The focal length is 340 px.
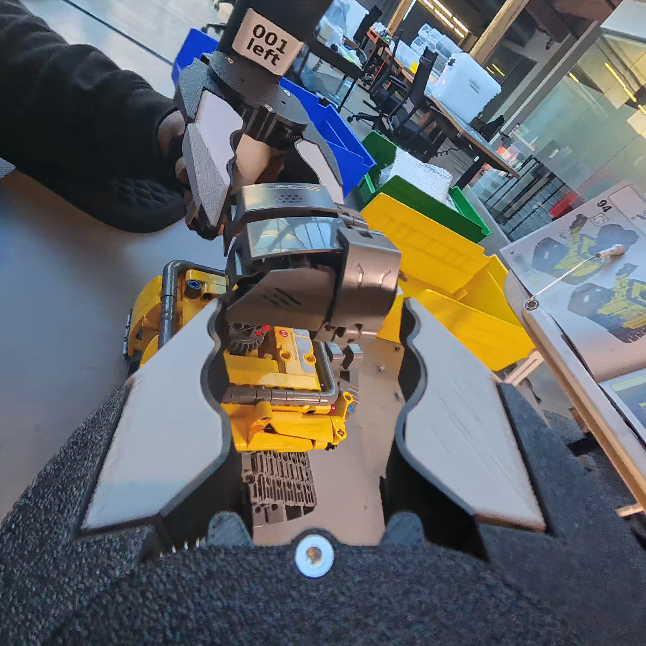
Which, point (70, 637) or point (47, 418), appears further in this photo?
point (47, 418)

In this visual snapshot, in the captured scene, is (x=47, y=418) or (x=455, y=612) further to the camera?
(x=47, y=418)

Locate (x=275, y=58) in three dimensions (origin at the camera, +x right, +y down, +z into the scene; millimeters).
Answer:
(-32, -180, 241)

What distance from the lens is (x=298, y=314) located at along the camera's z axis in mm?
135

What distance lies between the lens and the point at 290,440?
173 millimetres

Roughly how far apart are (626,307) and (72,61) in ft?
1.62

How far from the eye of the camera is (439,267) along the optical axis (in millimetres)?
638

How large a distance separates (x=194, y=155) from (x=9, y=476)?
0.653 ft

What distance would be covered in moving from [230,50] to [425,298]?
11.19 inches

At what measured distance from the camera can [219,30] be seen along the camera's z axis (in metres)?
3.47

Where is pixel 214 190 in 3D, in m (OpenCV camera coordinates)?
(-0.051, -0.062, 0.164)

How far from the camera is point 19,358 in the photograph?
22.3 centimetres

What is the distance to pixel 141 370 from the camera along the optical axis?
0.09 meters

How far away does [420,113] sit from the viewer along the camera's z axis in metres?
4.11

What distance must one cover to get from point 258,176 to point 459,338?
0.35m

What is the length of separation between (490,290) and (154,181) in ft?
1.82

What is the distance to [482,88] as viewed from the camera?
3.68 meters

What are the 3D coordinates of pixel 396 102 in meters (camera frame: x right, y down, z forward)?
(0.855, -2.547, 4.086)

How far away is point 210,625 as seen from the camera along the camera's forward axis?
4.3 centimetres

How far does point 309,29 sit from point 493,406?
0.26 m
